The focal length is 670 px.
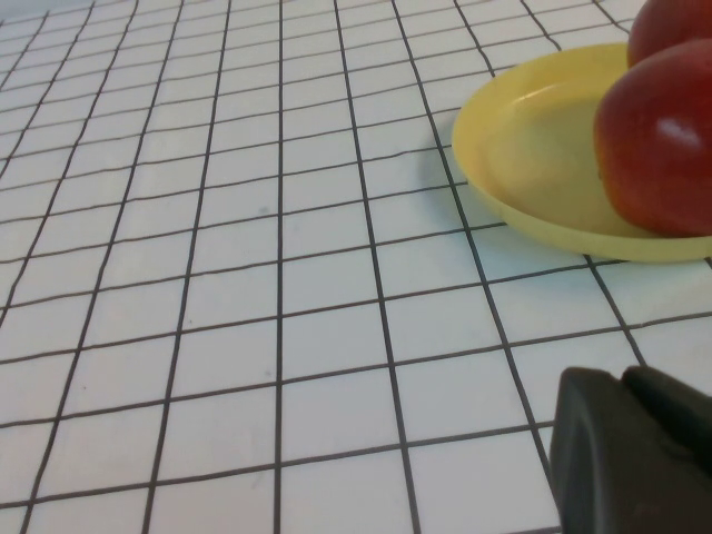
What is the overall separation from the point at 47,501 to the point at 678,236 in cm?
28.3

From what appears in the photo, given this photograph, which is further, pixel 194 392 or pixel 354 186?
pixel 354 186

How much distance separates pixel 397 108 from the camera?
17.43 inches

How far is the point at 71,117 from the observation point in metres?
0.506

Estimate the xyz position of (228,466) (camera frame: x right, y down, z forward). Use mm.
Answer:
(-48, 71, 262)

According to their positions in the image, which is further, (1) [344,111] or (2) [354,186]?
(1) [344,111]

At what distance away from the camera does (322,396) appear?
279 mm

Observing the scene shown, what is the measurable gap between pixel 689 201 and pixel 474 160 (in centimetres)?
12.0

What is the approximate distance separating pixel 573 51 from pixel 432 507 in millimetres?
301

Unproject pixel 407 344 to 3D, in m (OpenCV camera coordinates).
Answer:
(0.024, 0.027, 0.293)

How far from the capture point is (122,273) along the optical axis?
0.361 meters

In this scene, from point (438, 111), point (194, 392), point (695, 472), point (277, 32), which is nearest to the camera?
point (695, 472)

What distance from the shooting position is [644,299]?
0.291 meters

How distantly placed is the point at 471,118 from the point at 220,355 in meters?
0.196

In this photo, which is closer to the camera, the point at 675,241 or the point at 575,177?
the point at 675,241

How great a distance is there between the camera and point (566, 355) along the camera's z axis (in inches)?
10.85

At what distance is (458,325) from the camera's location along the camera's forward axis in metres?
0.296

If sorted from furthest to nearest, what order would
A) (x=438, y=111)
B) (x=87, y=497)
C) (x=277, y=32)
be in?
(x=277, y=32)
(x=438, y=111)
(x=87, y=497)

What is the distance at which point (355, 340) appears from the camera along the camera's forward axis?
0.299m

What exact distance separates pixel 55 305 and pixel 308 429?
164 mm

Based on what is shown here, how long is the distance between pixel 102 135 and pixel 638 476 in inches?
18.41

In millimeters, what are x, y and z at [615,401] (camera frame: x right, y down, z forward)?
(38, 17, 97)

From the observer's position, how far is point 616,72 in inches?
16.16
